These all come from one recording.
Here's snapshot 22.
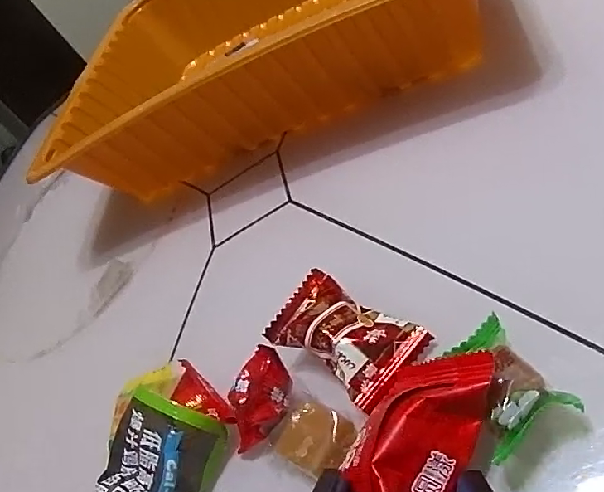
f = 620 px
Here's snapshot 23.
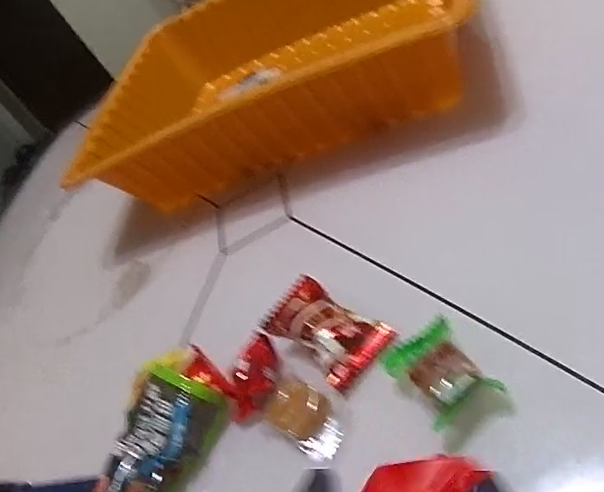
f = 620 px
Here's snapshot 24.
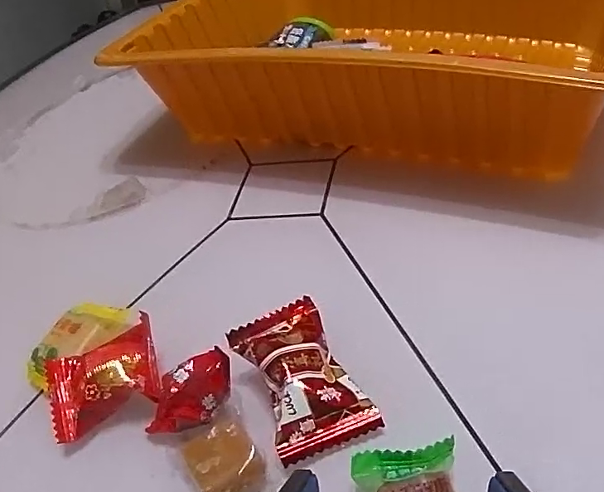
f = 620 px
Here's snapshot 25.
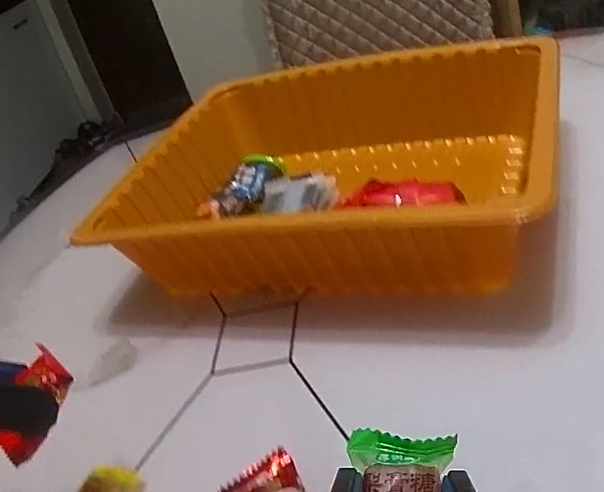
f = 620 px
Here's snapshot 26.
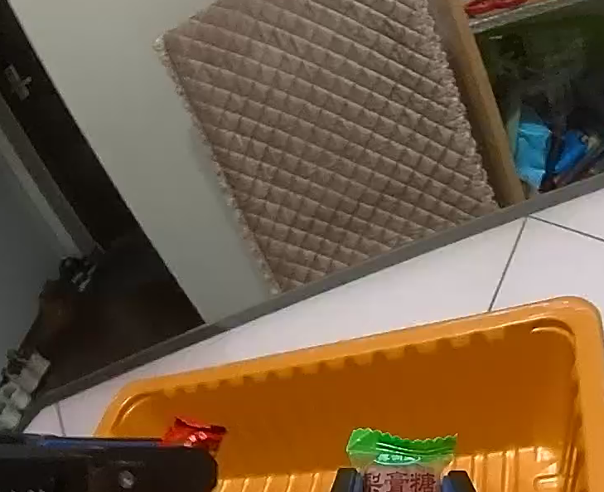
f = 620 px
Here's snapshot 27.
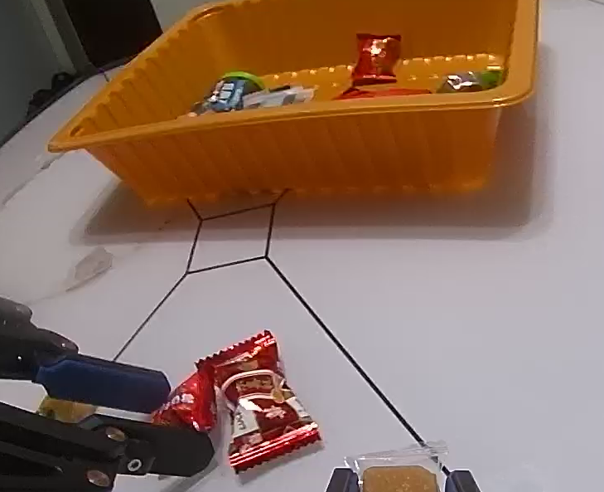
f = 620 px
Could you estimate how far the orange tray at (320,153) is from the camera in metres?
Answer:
0.316
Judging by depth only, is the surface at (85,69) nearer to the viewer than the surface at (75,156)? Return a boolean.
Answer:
False
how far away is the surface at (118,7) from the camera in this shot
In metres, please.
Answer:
2.964
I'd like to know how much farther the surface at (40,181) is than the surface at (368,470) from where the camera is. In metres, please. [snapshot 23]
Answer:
0.409
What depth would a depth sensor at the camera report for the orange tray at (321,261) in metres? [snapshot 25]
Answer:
0.323
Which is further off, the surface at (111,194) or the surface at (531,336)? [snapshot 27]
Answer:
surface at (111,194)
